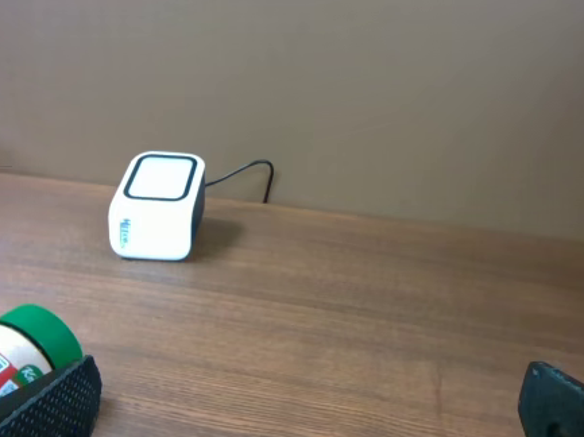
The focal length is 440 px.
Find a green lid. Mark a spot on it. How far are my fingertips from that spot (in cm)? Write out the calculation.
Where the fingertips would meet: pixel (308, 382), depth ≈ 9.5 cm
Green lid: pixel (31, 318), depth ≈ 28.7 cm
Ahead = object depth - fingertip depth = 28.7 - 9.5 = 19.2 cm
Right of the fingertips ≈ -18.4 cm
Down from the fingertips ≈ 3.0 cm
Total distance = √(ahead² + right² + down²) = √(19.2² + (-18.4)² + 3.0²) = 26.8 cm
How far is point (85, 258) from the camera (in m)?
0.479
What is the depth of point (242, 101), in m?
0.587
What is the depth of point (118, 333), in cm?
37.4
